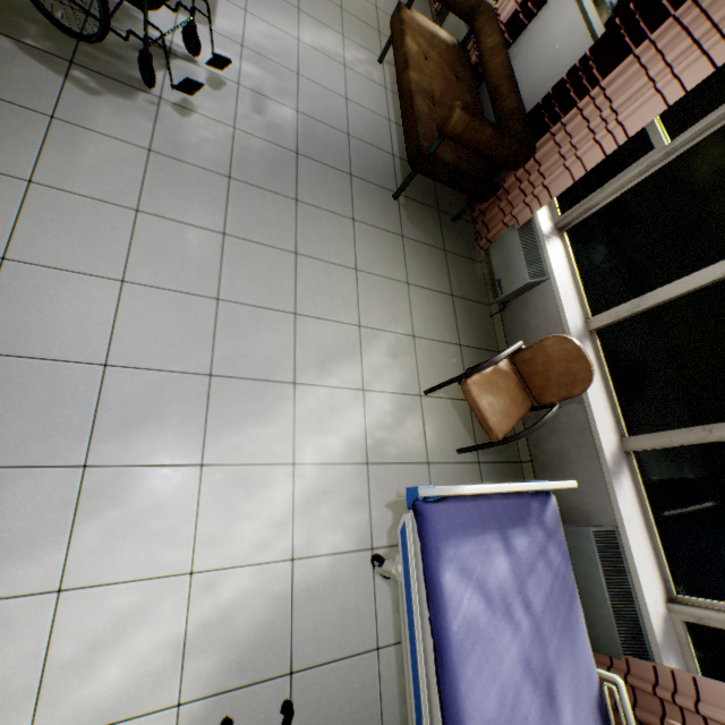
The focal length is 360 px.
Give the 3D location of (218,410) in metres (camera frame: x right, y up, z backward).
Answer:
(-0.81, -0.27, -2.04)

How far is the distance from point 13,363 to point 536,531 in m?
2.80

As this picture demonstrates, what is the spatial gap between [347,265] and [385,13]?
13.3 ft

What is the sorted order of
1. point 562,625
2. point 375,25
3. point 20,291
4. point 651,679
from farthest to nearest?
point 375,25 > point 651,679 > point 562,625 > point 20,291

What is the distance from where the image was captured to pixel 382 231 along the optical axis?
3.20 meters

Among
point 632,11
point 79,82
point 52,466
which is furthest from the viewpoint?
point 632,11

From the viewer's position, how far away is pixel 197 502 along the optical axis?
1850 millimetres

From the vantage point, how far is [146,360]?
1.96 m

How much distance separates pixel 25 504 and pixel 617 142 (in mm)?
4039

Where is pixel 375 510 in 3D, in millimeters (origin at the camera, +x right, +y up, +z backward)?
(83, -937, -2297)

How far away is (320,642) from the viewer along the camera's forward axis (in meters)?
1.90

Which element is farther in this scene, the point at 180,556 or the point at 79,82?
the point at 79,82

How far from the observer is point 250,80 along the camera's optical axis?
3041 mm

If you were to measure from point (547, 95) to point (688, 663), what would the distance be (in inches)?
162

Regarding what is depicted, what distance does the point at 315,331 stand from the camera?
253 cm

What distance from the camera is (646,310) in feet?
8.36

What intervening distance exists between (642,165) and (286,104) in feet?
9.37

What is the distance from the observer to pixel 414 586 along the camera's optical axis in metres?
1.77

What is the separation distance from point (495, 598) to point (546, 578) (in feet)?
1.32

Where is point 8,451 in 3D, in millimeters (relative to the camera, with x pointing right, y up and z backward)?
(-1539, -387, -1576)

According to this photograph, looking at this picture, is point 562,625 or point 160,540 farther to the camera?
point 562,625

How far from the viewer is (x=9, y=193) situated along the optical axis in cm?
191

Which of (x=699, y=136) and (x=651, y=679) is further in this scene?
(x=699, y=136)
